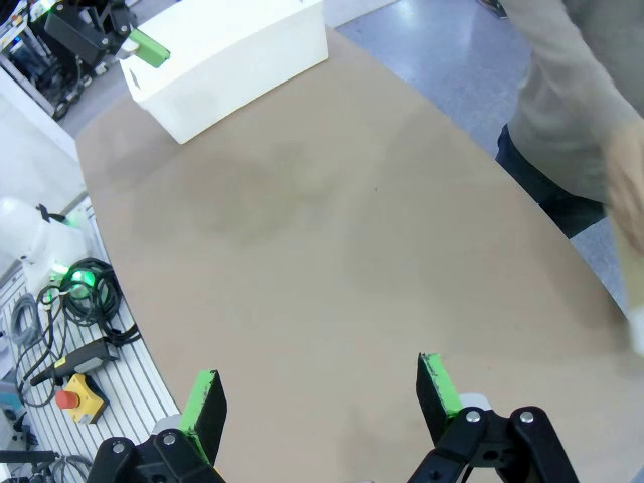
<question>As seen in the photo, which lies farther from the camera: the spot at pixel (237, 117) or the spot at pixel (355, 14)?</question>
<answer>My answer is the spot at pixel (355, 14).</answer>
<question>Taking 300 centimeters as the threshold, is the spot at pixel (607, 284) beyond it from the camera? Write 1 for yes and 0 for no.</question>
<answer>0</answer>
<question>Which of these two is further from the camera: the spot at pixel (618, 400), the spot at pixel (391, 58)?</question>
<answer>I think the spot at pixel (391, 58).</answer>
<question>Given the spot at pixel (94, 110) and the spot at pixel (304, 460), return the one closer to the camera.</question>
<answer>Closer: the spot at pixel (304, 460)</answer>
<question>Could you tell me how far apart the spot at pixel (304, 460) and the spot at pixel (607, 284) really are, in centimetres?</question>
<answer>Best guess: 146 centimeters.</answer>
